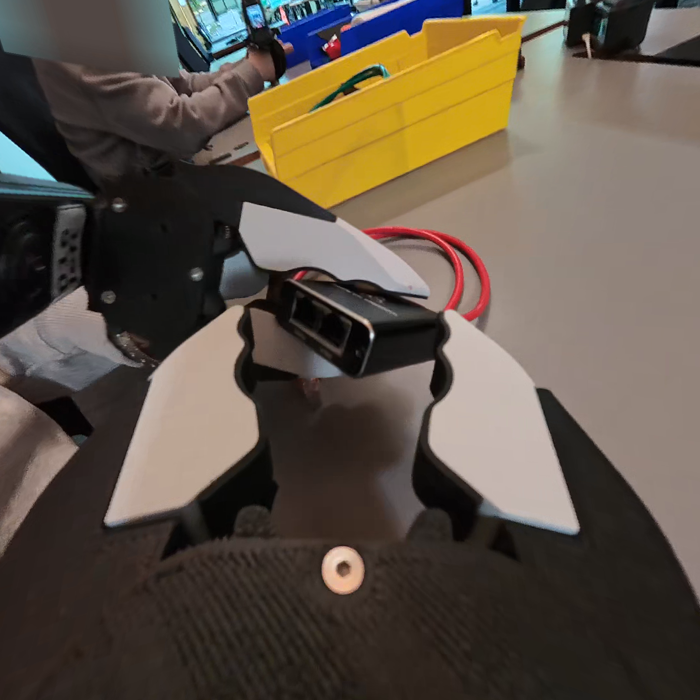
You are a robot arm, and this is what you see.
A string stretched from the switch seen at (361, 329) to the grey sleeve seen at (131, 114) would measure 97.7 cm.
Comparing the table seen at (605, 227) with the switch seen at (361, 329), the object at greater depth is the table.
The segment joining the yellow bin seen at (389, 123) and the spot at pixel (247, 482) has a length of 39.5 cm.
